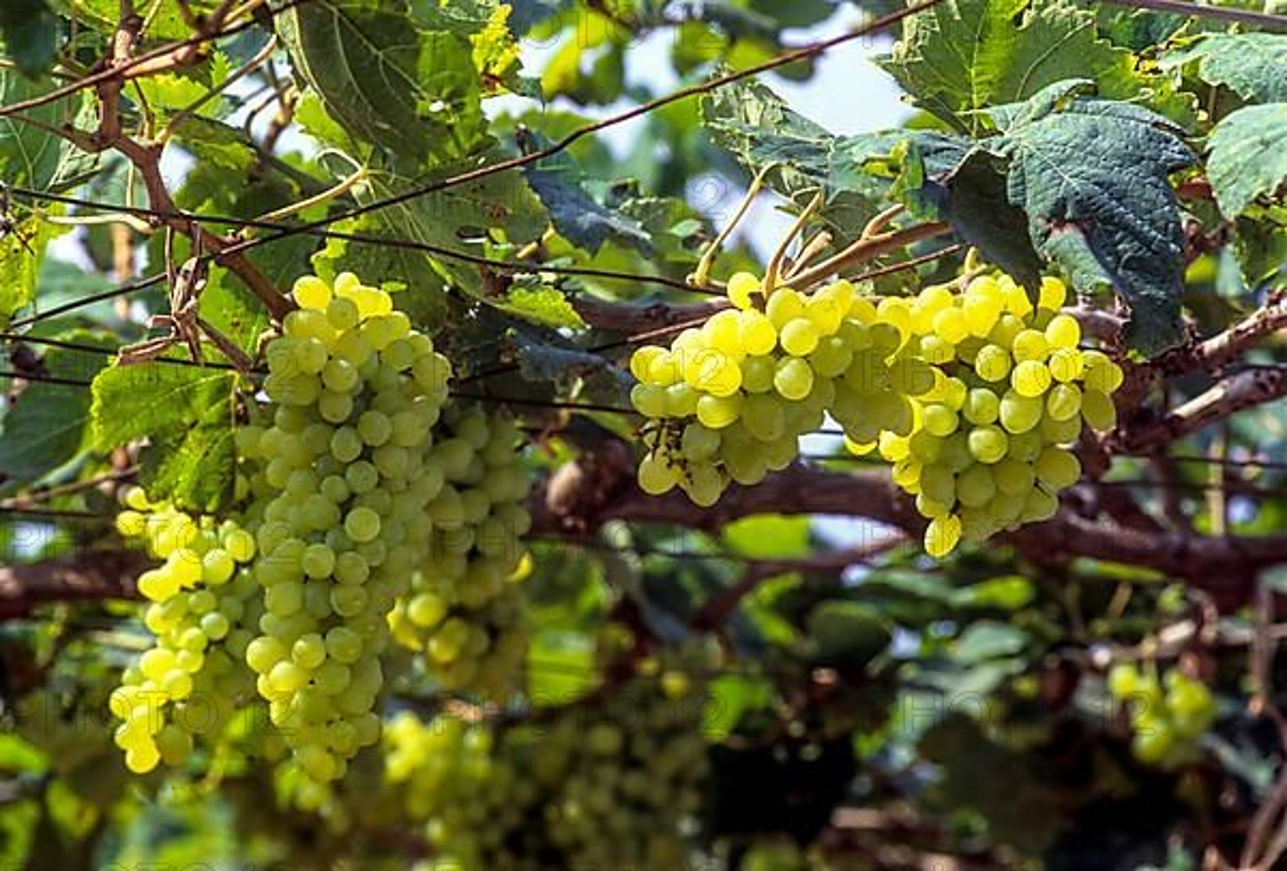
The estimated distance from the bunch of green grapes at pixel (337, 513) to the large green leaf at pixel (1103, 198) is 0.43 m.
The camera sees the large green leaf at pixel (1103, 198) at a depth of 1.34 m.
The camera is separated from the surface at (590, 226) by 1.64 m.
